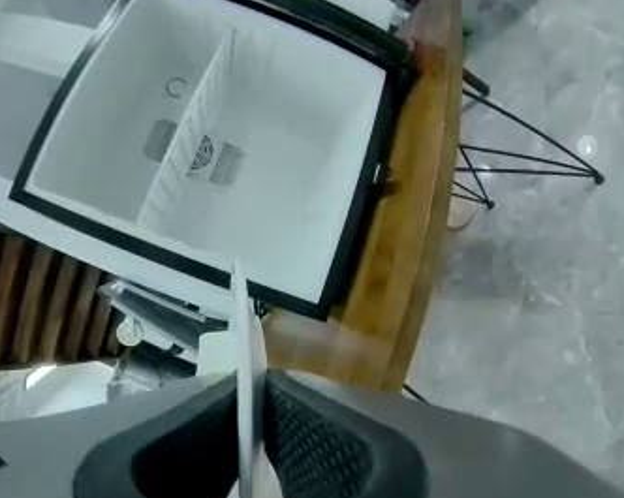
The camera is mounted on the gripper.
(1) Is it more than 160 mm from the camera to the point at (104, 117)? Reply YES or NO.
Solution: YES
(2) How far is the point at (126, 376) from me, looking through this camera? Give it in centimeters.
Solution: Close to 218.3 cm.
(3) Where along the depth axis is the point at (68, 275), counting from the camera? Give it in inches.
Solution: Approximately 93.3 in.
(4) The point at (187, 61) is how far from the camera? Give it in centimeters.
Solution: Around 49.5 cm.
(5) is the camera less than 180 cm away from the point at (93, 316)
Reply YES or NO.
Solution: NO
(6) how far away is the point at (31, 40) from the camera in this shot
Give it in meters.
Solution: 0.924 m, roughly.
